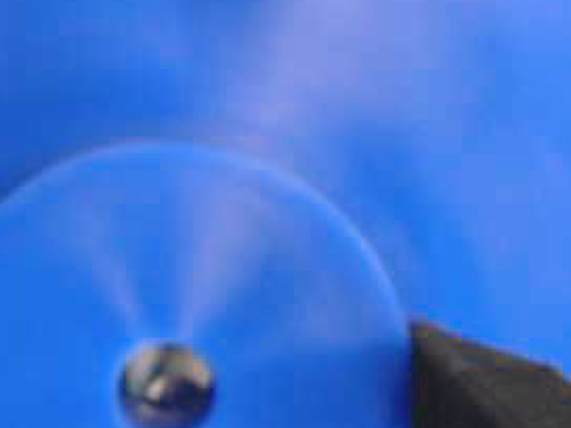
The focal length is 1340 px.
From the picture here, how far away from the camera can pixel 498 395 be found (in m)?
0.13

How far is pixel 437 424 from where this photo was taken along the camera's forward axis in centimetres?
14.8

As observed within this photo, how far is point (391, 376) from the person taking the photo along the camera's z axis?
0.546 ft

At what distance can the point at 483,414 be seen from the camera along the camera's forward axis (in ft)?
0.43
